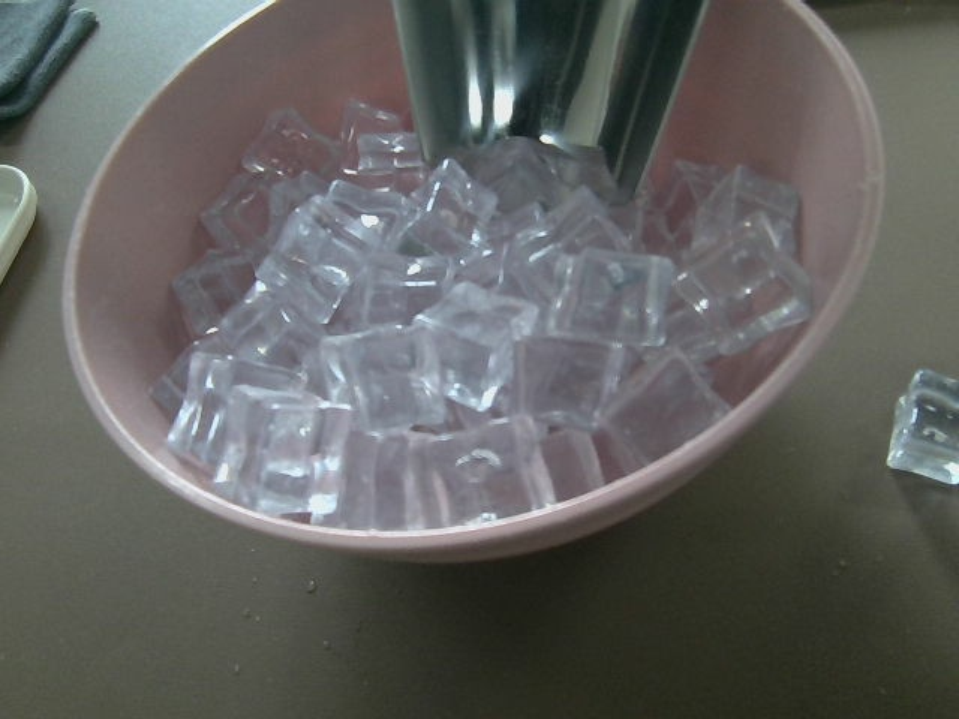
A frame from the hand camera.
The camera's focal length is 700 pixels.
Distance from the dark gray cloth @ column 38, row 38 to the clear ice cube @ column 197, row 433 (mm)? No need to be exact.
The segment joining the clear ice cube @ column 197, row 433 and the dark gray cloth @ column 38, row 38 has a length of 377 mm.
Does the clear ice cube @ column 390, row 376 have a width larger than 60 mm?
no
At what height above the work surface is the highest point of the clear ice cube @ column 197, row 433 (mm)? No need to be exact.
The top of the clear ice cube @ column 197, row 433 is 73 mm above the work surface.
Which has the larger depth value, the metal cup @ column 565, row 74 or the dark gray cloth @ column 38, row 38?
Out of the metal cup @ column 565, row 74 and the dark gray cloth @ column 38, row 38, the one further from the camera is the dark gray cloth.
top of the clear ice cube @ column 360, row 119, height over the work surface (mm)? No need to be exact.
The top of the clear ice cube @ column 360, row 119 is 63 mm above the work surface.
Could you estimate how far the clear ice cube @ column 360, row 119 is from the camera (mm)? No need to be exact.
Seen from the camera, the clear ice cube @ column 360, row 119 lies at a depth of 243 mm.
